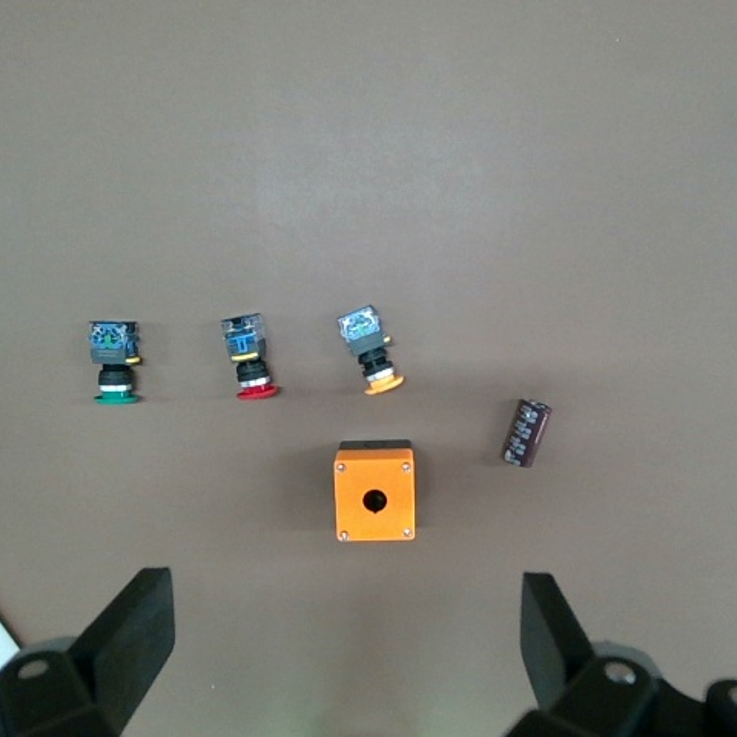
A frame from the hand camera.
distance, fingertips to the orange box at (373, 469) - 0.37 meters
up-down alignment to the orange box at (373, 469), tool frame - 0.07 meters down
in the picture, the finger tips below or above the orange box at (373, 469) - below
